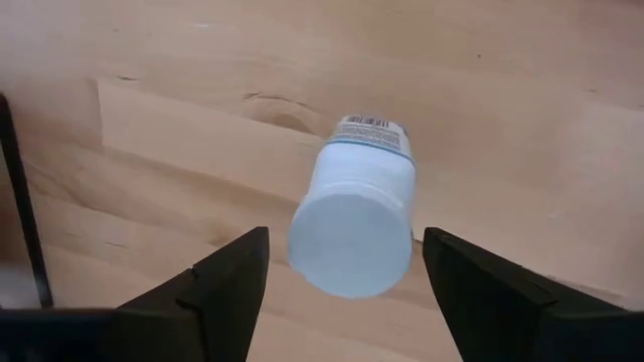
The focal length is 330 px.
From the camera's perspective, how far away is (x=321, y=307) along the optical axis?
22.0 centimetres

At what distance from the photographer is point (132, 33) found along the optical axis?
0.573ft

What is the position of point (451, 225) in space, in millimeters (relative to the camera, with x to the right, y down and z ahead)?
(73, 23, 180)

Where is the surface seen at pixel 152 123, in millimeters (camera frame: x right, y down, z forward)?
(-99, -36, 193)

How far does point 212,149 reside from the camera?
0.19 metres

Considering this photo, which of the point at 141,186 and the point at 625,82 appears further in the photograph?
the point at 141,186

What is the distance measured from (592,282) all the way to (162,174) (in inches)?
10.05

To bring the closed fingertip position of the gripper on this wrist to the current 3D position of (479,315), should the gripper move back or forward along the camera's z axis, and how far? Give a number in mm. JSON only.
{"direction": "back", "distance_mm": 32}

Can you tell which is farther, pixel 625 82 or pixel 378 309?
pixel 378 309

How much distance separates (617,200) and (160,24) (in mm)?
245

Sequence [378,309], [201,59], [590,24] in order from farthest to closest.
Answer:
[378,309]
[201,59]
[590,24]

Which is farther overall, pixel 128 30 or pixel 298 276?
pixel 298 276

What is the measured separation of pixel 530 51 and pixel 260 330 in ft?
0.78

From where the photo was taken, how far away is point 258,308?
9.3 centimetres

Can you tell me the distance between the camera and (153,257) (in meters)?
0.23

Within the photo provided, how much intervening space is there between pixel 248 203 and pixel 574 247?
18.1 cm

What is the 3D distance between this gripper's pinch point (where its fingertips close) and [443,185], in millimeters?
86

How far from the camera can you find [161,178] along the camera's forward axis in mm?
207

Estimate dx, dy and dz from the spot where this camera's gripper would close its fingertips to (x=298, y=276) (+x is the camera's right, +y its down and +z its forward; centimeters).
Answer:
(-2.4, 4.1, 10.6)

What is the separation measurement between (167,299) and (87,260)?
9.71 inches

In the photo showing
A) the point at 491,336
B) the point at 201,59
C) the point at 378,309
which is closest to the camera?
the point at 491,336

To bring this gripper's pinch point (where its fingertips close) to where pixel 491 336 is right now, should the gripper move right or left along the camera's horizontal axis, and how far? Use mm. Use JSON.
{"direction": "right", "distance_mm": 28}

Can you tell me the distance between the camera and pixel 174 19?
0.549 feet

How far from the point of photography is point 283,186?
19.2cm

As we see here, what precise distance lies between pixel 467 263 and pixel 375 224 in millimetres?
26

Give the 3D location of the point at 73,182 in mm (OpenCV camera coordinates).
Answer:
(-168, -2, 224)

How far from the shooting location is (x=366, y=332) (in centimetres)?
22.1
